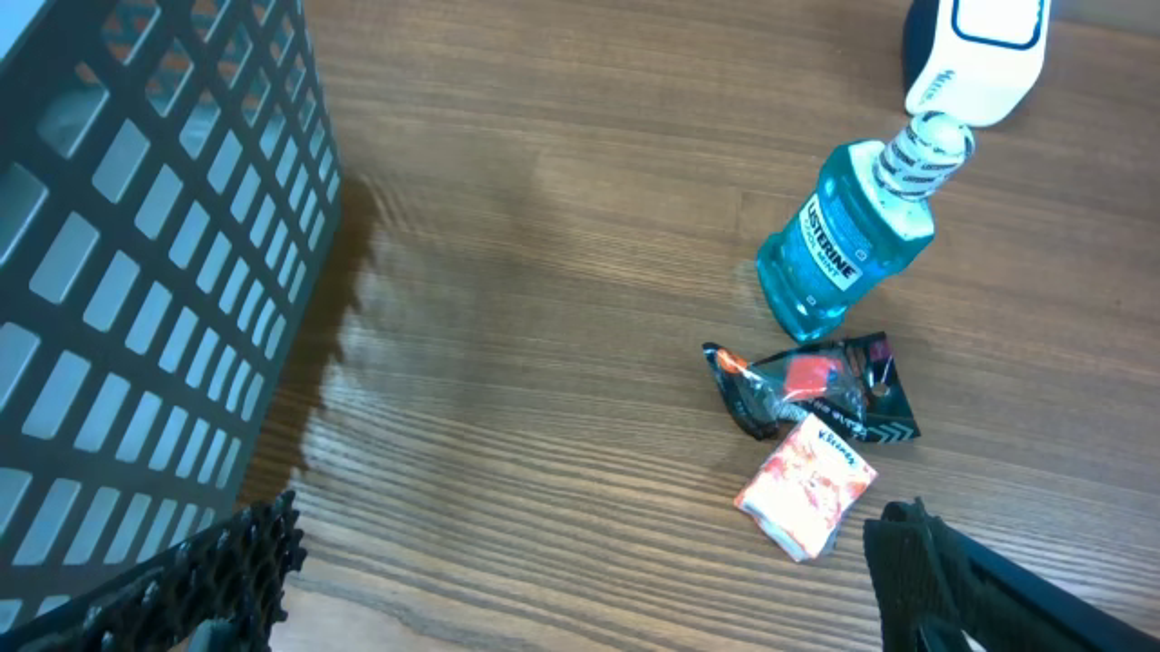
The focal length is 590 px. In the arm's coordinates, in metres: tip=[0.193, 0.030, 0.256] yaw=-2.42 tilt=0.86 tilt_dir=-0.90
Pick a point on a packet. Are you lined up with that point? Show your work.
Packet: at (831, 379)
Spot straight below the gripper: (546, 567)
Error right in the image ~ 0.180 m
Error up in the image ~ 0.114 m
Image right, in the arm's axes = (cos(yaw), sin(yaw)) = (cos(-2.42), sin(-2.42)) = (-0.751, -0.661)
Image up, in the arm's axes = (-sin(yaw), cos(yaw)) = (0.661, -0.751)
Move = error right * image right + error up * image up = 0.180 * (-0.751, -0.661) + 0.114 * (0.661, -0.751) = (-0.060, -0.205) m
New position = tip + move = (0.193, 0.030) + (-0.060, -0.205) = (0.133, -0.175) m
Length of the move = sqrt((-0.060)**2 + (-0.205)**2) = 0.214 m
Lined up (within 0.02 m)? 0.214 >= 0.02, so no
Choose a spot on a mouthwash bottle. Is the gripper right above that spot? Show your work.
Mouthwash bottle: at (860, 229)
Spot straight below the gripper: (546, 567)
Error right in the image ~ 0.161 m
Error up in the image ~ 0.168 m
Image right, in the arm's axes = (cos(yaw), sin(yaw)) = (cos(-2.42), sin(-2.42)) = (-0.751, -0.661)
Image up, in the arm's axes = (-sin(yaw), cos(yaw)) = (0.661, -0.751)
Move = error right * image right + error up * image up = 0.161 * (-0.751, -0.661) + 0.168 * (0.661, -0.751) = (-0.010, -0.233) m
New position = tip + move = (0.193, 0.030) + (-0.010, -0.233) = (0.183, -0.203) m
Length of the move = sqrt((-0.010)**2 + (-0.233)**2) = 0.233 m
Lined up (within 0.02 m)? 0.233 >= 0.02, so no
